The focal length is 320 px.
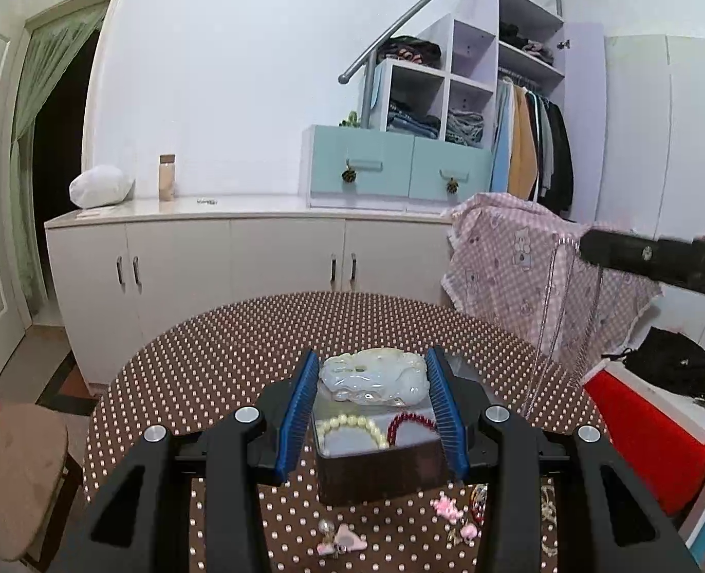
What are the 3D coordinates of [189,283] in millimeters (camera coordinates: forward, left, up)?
(950, 539, 6)

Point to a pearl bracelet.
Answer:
(351, 428)

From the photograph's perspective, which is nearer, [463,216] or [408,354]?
[408,354]

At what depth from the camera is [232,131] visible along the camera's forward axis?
3.929 ft

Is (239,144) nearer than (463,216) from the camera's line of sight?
No

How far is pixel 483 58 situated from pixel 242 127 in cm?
112.5

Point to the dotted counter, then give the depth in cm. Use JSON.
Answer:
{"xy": [207, 348], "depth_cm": 36.1}

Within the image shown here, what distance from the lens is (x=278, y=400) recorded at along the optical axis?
87 mm

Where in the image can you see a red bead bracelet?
(410, 423)

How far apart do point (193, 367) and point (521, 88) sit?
1.51 meters

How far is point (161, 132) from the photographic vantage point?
111.1cm

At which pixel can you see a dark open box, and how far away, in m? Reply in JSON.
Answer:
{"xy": [381, 472], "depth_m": 0.181}

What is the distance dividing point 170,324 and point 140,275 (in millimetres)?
203

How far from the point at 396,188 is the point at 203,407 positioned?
1022 millimetres

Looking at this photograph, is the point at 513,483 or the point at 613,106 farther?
the point at 613,106

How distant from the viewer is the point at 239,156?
4.104 feet

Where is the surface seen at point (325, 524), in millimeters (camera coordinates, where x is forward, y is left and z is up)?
(168, 21, -159)

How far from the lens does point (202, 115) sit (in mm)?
1134

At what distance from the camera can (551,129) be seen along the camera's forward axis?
1.10 metres

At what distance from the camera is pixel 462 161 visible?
1.13 m

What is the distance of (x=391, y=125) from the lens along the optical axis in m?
1.04
